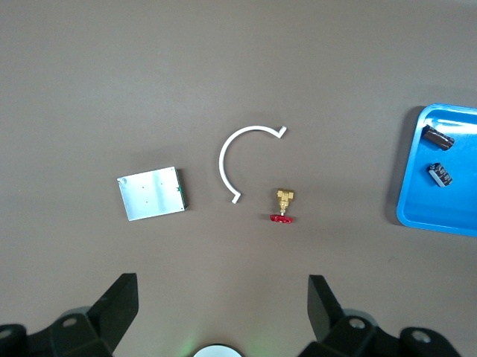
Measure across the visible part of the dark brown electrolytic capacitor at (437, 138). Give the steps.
Real span ≈ 6.6 cm
Edges: (422, 130), (452, 146)
Apparent span = √((452 - 422)² + (146 - 130)²) = 34 px
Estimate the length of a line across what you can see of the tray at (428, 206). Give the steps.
Real span ≈ 26.3 cm
Edges: (435, 230), (453, 105)
Apparent span = √((453 - 435)² + (230 - 105)²) = 126 px
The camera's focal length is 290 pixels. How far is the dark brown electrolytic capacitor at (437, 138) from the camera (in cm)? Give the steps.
Depth = focal length × real span / apparent span = 290 × 6.6 / 34 = 56.3 cm
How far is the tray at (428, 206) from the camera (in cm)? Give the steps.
Depth = focal length × real span / apparent span = 290 × 26.3 / 126 = 60.5 cm
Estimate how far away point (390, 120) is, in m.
0.620
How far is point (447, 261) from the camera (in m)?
0.662
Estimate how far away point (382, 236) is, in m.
0.659
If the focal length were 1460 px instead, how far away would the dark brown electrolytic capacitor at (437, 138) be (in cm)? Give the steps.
Depth = focal length × real span / apparent span = 1460 × 6.6 / 34 = 283.4 cm
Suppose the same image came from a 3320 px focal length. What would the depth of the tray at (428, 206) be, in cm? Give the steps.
Depth = focal length × real span / apparent span = 3320 × 26.3 / 126 = 693.0 cm
